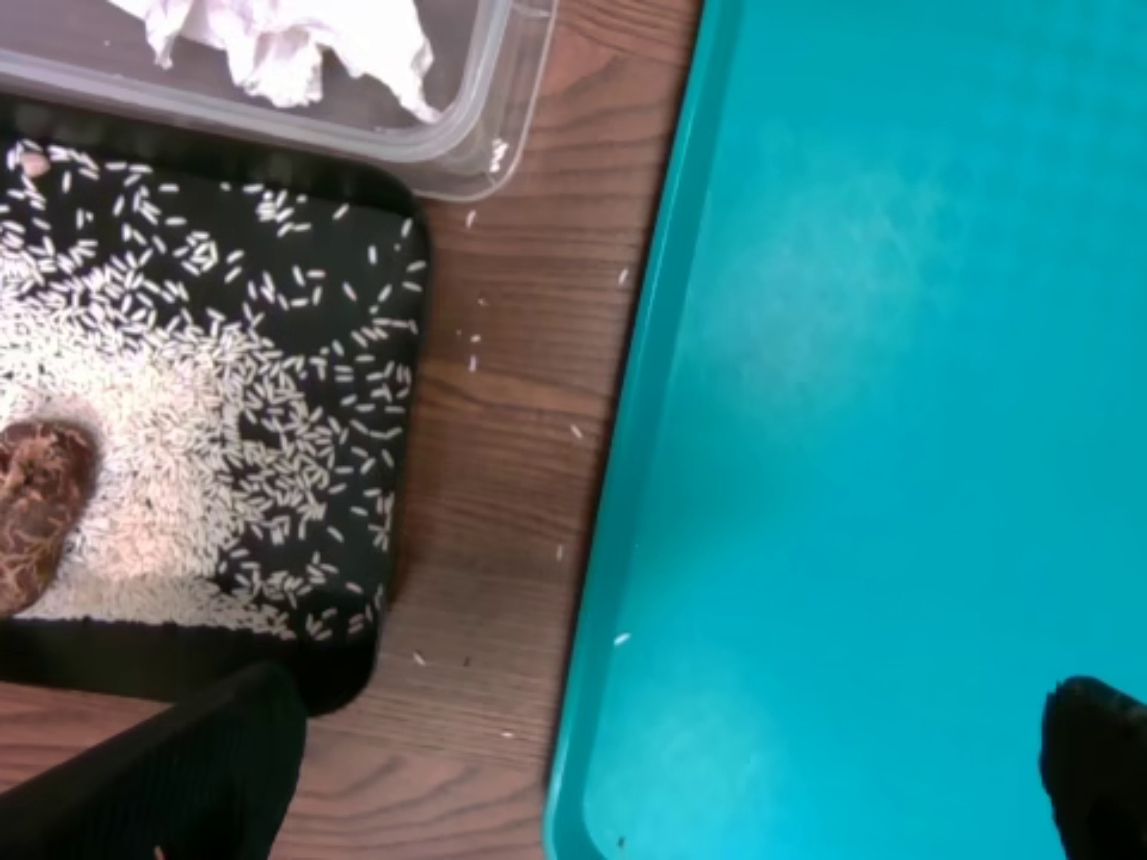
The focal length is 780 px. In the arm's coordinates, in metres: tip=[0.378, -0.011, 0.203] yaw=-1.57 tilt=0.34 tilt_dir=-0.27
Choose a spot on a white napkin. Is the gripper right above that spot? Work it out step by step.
White napkin: pixel (268, 51)
Where the gripper would land: (622, 454)
Error right in the picture: about -0.113 m
Error up in the picture: about 0.132 m
Picture right, in the arm's axes = (cos(yaw), sin(yaw)) = (cos(-1.57), sin(-1.57)) = (0.001, -1.000)
Picture up, in the arm's axes = (-sin(yaw), cos(yaw)) = (1.000, 0.001)
Move = error right * picture right + error up * picture up = -0.113 * (0.001, -1.000) + 0.132 * (1.000, 0.001) = (0.132, 0.113) m
New position = tip + move = (0.378, -0.011) + (0.132, 0.113) = (0.510, 0.102) m
Distance to move = sqrt(0.132^2 + 0.113^2) = 0.174 m
Lined up (within 0.02 m)? 0.174 >= 0.02, so no
